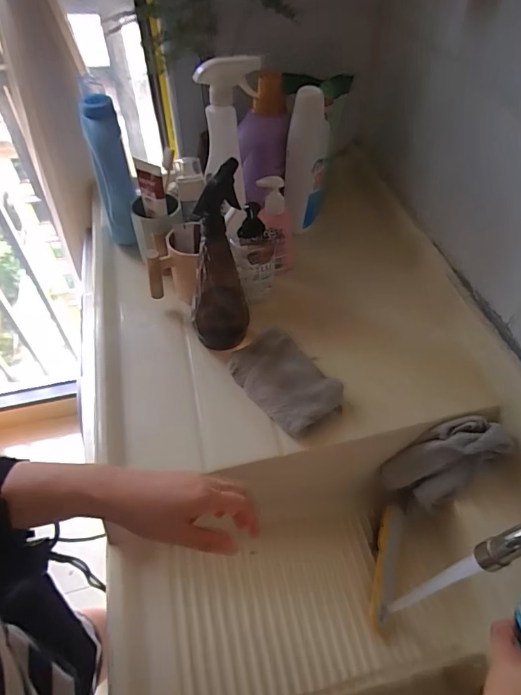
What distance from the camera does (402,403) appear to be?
0.629m

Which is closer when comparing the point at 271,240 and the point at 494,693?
the point at 494,693

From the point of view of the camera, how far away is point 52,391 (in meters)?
1.514

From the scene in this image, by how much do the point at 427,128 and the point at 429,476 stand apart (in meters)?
0.706

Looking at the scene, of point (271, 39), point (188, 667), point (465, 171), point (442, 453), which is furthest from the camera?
point (465, 171)

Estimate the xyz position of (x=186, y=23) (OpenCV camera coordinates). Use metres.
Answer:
(-0.120, -0.531, 0.733)

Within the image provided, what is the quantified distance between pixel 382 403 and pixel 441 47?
0.588 m

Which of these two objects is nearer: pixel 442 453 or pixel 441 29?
pixel 442 453

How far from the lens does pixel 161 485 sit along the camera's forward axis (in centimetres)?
39.2

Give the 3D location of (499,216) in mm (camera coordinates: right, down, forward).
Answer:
(552, -301, 979)

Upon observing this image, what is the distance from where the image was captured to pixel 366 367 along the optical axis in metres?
0.641

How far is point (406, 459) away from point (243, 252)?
374 mm

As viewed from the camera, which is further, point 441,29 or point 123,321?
point 123,321

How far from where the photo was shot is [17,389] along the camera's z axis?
156.1 cm

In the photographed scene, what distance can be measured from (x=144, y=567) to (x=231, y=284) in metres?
0.380

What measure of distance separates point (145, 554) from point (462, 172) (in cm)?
99.0

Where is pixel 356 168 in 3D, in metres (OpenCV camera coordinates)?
(0.226, -0.417, 1.014)

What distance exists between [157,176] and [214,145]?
0.392 ft

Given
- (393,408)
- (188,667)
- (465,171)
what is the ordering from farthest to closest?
(465,171) → (393,408) → (188,667)

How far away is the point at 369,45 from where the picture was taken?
75.3cm

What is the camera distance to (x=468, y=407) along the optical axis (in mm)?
605

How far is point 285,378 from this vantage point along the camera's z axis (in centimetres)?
59.2

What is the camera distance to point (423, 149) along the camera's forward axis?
3.126 ft
